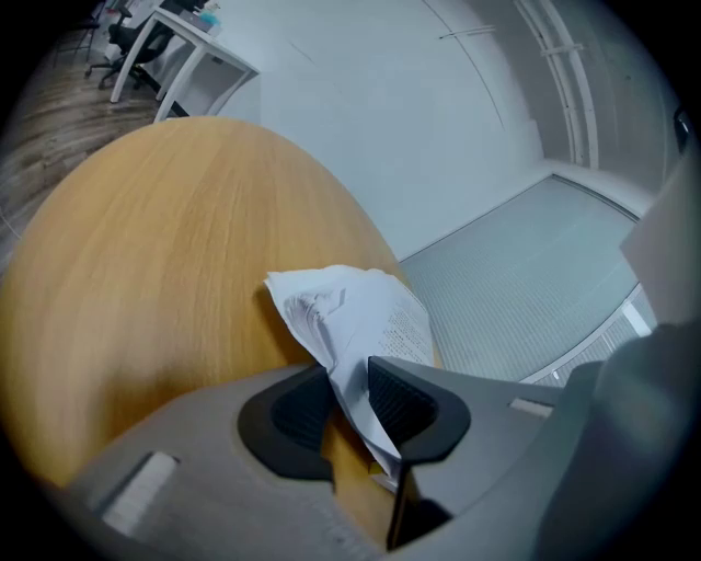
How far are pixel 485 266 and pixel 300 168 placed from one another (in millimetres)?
1081

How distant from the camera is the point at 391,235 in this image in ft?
4.271

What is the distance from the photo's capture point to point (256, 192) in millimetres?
155

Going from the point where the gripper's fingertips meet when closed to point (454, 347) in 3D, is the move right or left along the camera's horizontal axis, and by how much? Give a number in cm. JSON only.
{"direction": "right", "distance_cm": 50.5}

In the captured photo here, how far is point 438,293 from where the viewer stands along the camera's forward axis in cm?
95.0

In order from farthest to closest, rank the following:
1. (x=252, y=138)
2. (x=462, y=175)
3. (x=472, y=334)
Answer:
1. (x=462, y=175)
2. (x=472, y=334)
3. (x=252, y=138)

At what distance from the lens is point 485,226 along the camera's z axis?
3.267 feet

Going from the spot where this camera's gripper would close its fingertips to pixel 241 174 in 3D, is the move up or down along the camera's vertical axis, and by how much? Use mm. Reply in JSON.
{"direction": "up", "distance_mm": 166}

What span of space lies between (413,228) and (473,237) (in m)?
0.464

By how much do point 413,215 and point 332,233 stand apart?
116.4cm

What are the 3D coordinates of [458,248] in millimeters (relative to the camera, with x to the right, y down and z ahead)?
(784, -220, 1056)

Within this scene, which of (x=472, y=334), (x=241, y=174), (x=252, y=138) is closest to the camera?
(x=241, y=174)

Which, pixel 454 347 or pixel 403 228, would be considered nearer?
pixel 454 347

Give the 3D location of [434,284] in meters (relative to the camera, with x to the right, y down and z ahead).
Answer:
(0.555, 0.037, 1.012)

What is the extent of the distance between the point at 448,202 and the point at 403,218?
0.396 m

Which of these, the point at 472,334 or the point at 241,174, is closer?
the point at 241,174

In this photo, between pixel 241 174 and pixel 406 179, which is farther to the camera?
pixel 406 179

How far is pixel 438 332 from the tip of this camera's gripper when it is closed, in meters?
0.867

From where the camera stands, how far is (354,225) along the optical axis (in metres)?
0.422

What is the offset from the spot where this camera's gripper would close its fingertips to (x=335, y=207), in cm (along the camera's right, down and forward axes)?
(-3.9, -21.7, 25.1)

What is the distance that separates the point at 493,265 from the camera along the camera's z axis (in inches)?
31.58

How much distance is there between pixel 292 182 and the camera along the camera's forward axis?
0.782 ft

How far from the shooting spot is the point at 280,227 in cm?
16.5

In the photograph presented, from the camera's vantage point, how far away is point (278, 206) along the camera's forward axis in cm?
17.8

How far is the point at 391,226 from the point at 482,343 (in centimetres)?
101.3

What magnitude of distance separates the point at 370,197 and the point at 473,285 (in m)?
0.931

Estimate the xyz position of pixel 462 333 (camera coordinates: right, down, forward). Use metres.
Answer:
(0.568, 0.276, 0.713)
